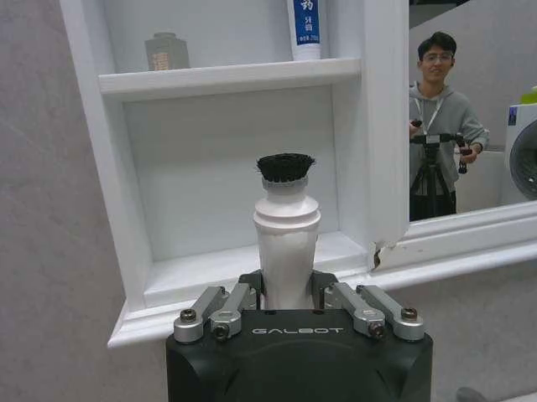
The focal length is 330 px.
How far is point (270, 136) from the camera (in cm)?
43.3
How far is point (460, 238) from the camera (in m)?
0.402
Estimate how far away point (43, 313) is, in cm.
42.5
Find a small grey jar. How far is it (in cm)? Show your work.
Position in the image: (166, 50)
Endpoints: (146, 54), (186, 48)
Size in pixels = √((186 - 146)² + (54 - 48)²) = 40 px
Actual size ≈ 4.2 cm
Depth = focal length × actual size / size in pixels = 330 × 4.2 / 40 = 34.6 cm
